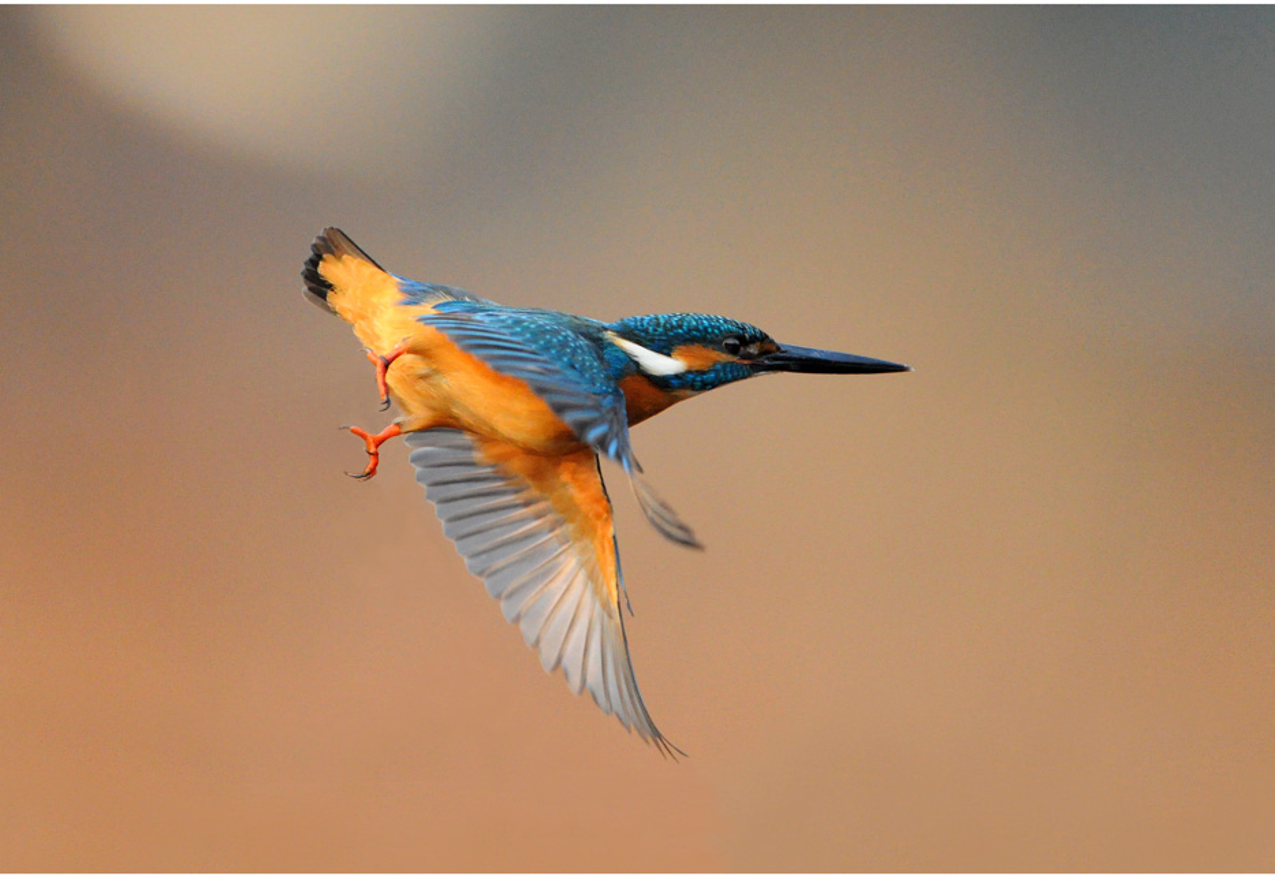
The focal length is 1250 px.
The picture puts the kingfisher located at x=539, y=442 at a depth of three hundred ten millimetres.
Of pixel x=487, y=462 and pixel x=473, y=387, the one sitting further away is pixel x=487, y=462.
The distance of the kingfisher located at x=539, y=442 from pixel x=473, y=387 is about twenty-one millimetres.
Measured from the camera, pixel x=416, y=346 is three hundred eight millimetres away.
